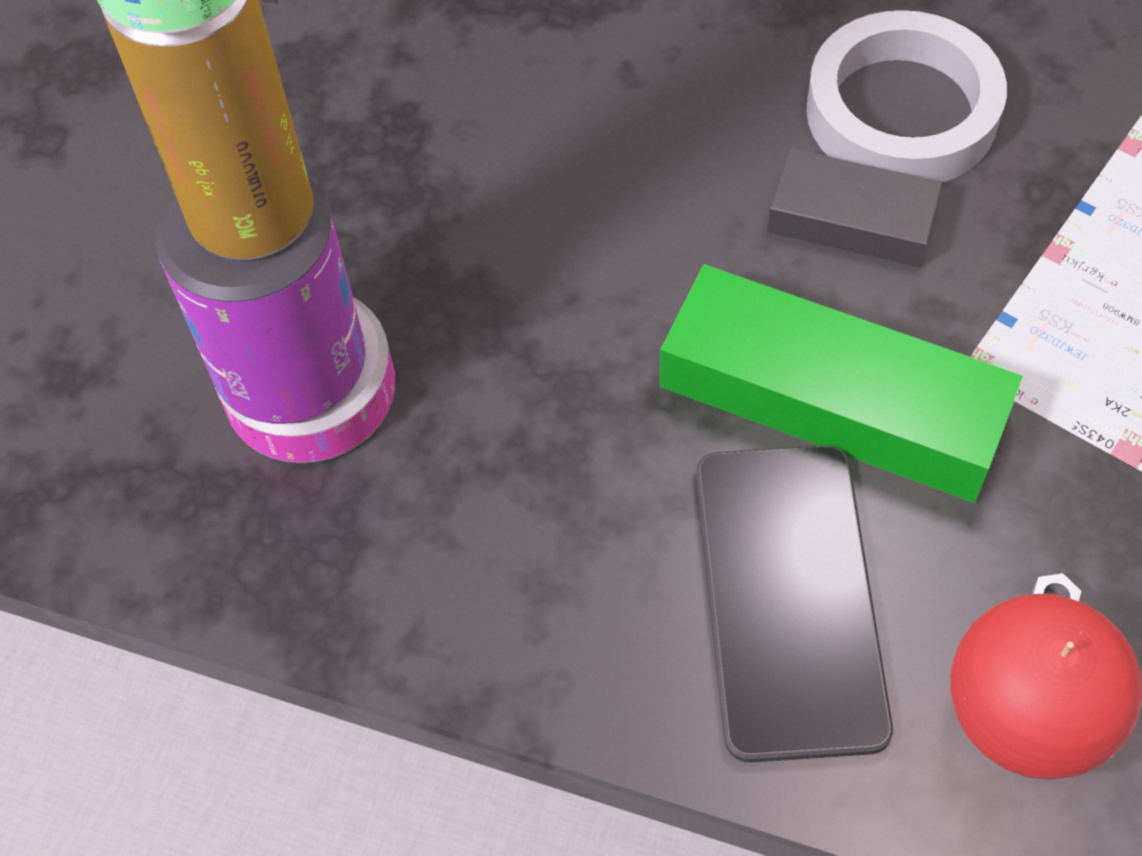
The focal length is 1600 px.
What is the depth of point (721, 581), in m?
0.73
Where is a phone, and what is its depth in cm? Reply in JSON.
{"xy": [791, 606], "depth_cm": 72.6}
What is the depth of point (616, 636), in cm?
73.1
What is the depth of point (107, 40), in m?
0.92
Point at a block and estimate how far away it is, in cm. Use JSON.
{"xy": [838, 381], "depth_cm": 75.4}
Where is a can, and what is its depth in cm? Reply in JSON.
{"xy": [222, 130], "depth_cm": 59.1}
